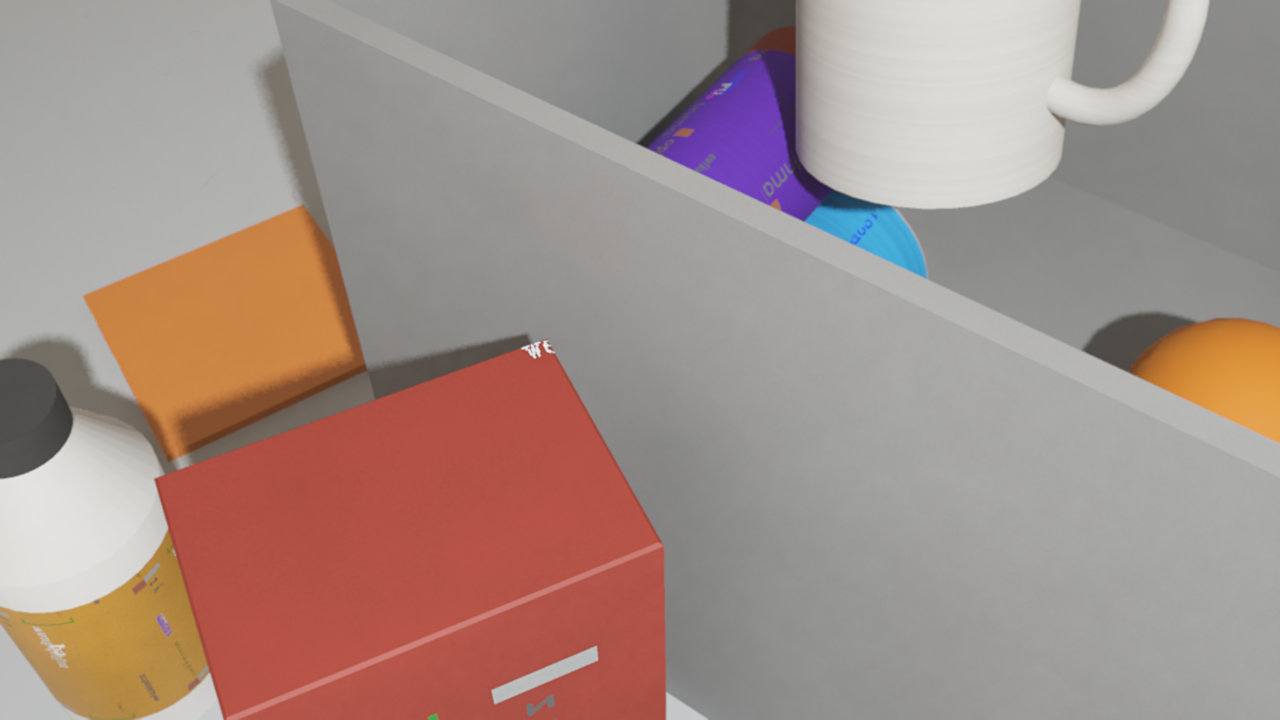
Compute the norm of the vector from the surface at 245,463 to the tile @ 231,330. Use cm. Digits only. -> 26.8
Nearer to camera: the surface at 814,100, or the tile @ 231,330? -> surface at 814,100
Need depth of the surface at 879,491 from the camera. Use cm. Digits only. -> 30.3
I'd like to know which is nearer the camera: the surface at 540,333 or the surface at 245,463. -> surface at 245,463
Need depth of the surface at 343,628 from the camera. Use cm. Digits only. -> 26.8
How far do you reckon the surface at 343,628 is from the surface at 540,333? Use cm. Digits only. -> 10.5
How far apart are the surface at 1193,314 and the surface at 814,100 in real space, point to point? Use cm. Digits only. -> 23.2
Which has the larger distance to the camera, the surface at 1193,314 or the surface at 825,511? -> surface at 1193,314
